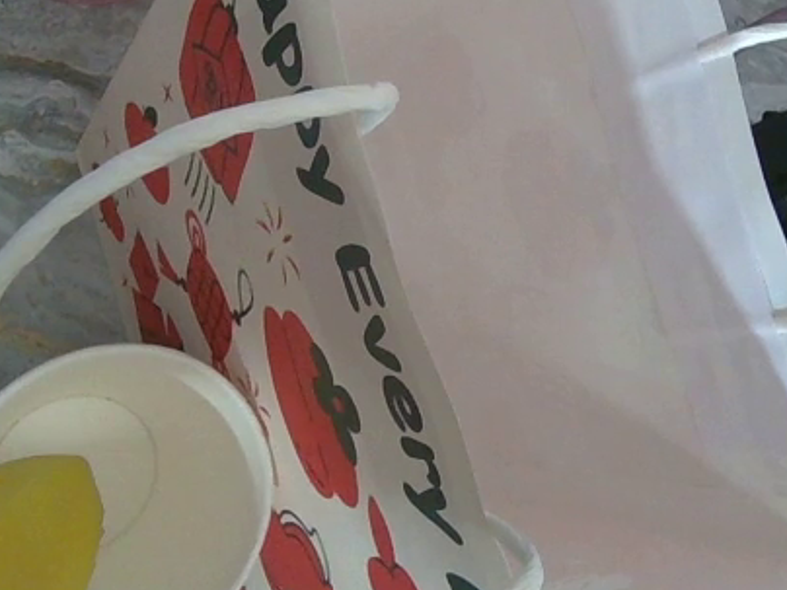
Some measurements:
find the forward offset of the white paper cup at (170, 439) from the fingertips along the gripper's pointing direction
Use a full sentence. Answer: Looking down the gripper's axis, the fingertips are behind the white paper cup at (170, 439) by 160 millimetres.
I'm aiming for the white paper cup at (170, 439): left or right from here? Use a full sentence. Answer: In the photo, the white paper cup at (170, 439) is found to the left of the gripper.
